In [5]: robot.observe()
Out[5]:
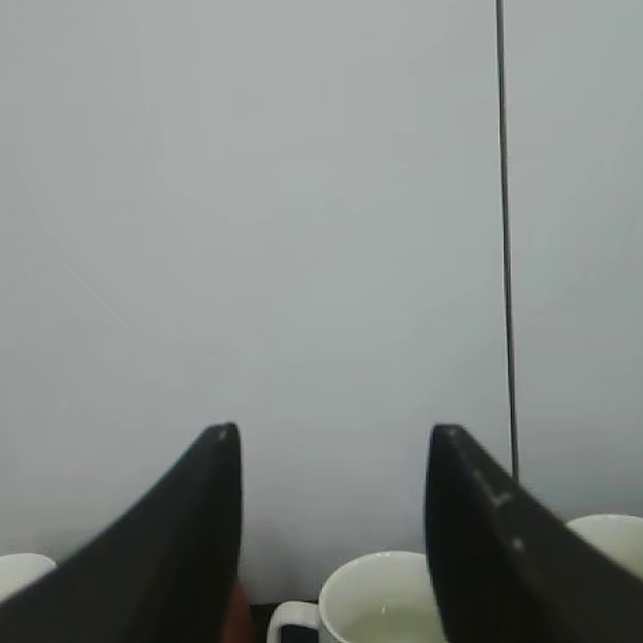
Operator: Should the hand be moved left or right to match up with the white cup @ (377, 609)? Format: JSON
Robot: {"result": "right"}
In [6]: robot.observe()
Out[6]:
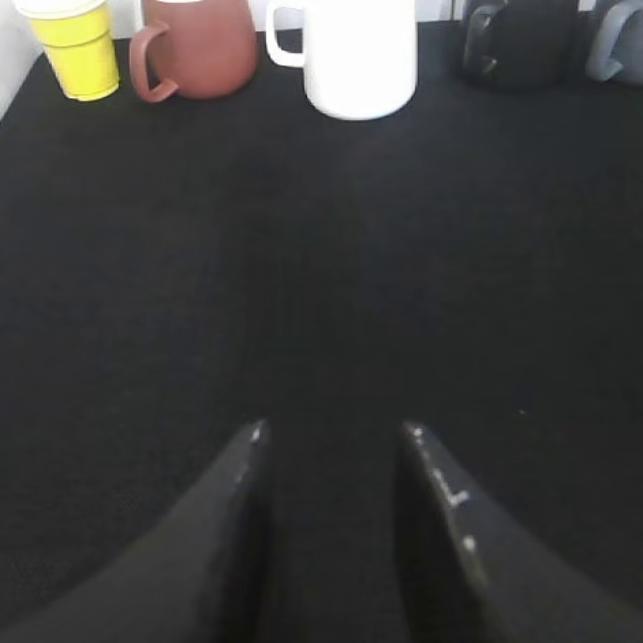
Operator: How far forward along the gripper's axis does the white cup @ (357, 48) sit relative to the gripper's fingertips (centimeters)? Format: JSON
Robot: {"result_cm": 41.6}
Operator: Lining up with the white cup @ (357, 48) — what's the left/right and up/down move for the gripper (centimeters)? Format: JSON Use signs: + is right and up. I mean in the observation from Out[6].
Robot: {"right_cm": 2.4, "up_cm": 6.6}
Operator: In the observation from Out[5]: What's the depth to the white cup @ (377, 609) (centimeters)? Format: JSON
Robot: {"result_cm": 39.1}
